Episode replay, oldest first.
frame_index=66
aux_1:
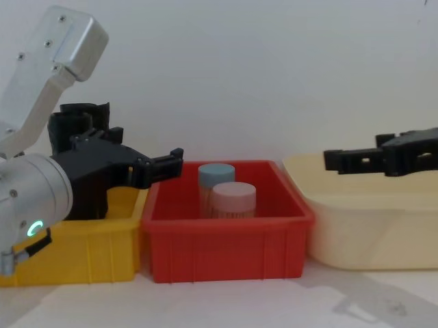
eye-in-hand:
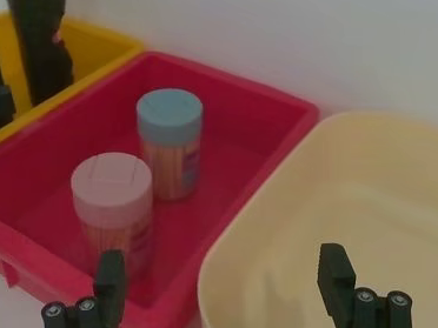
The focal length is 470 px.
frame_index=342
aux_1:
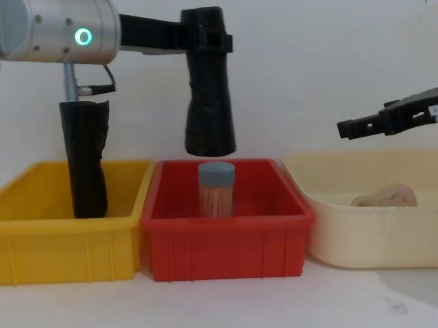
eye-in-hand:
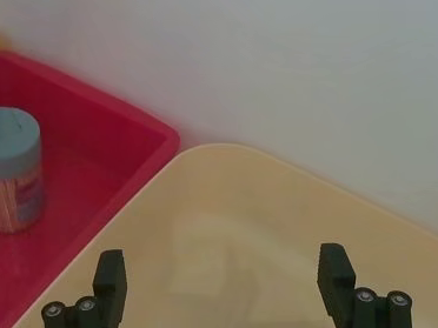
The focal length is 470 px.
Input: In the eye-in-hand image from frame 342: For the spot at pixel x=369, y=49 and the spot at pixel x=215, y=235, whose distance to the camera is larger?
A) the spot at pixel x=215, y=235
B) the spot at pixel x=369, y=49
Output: A
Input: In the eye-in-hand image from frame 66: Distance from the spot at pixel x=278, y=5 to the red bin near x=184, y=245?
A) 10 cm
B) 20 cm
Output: B
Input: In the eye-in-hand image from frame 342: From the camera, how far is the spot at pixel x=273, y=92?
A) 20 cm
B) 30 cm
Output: B
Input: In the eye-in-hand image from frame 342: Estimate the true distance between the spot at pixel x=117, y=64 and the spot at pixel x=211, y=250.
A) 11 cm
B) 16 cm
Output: B
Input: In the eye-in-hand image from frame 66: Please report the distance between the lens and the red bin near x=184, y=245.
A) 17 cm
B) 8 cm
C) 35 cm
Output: C
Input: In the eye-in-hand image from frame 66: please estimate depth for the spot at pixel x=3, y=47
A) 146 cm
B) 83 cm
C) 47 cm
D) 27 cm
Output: C
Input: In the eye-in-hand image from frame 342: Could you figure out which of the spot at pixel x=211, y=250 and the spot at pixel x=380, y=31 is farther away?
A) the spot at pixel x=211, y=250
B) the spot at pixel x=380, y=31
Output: A
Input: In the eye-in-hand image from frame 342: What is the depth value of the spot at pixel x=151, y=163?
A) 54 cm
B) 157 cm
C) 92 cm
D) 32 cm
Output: D
